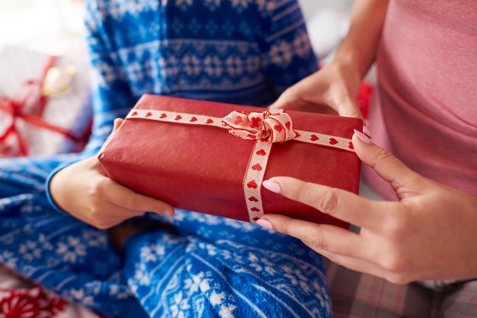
For this image, determine the depth of the ribbon bow at pixel (260, 126). Use millimeters.
Answer: 379
What distance separates the red wrapped gift box at pixel (229, 160) from the camera (millimeters)?
Answer: 376
depth check: point (136, 38) vs point (301, 193), which is farther
Answer: point (136, 38)
Of point (436, 207) and point (201, 39), which sits deeper in the scene?
Answer: point (201, 39)
Any idea how far the red wrapped gift box at pixel (229, 160) is from the ribbon bow at pixel (260, 126) (millimeters)?
Answer: 35
